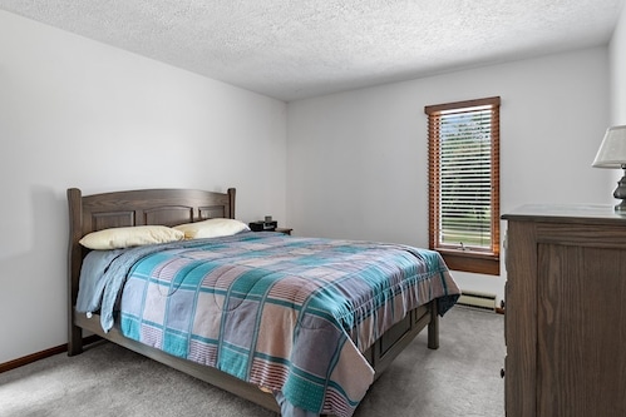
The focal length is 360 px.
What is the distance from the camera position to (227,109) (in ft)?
14.4

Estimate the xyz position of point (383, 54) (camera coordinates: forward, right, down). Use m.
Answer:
(3.42, 0.67, -1.48)

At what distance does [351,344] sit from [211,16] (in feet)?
8.16

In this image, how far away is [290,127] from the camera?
528 cm

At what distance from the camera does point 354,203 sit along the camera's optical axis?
471 cm

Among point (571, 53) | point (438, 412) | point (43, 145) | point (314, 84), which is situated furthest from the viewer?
point (314, 84)

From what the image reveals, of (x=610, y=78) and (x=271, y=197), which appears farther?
(x=271, y=197)

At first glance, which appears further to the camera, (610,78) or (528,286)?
(610,78)

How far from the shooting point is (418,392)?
230cm

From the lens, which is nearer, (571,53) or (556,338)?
(556,338)

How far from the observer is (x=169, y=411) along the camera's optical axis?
6.95 feet

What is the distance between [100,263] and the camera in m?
2.71

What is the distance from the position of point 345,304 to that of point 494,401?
1225 mm

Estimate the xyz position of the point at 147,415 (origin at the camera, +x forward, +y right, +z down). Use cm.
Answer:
(208, -93, 116)

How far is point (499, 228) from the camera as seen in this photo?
3715 millimetres

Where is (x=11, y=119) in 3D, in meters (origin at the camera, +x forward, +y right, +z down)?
(2.64, -2.20, -0.65)

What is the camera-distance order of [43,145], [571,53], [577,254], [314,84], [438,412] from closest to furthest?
[577,254], [438,412], [43,145], [571,53], [314,84]

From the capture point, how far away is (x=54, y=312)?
9.55ft

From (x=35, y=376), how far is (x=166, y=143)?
2.20 meters

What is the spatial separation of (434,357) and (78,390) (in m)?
2.45

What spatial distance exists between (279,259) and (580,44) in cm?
328

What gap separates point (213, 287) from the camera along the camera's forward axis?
198cm

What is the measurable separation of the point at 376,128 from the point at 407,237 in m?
1.38
